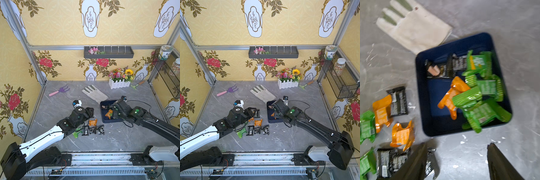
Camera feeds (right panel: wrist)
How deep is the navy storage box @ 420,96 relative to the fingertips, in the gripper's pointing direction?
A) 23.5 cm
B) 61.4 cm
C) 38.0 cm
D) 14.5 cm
D) 14.5 cm
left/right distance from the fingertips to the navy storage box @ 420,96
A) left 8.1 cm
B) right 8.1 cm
A) left 8.1 cm
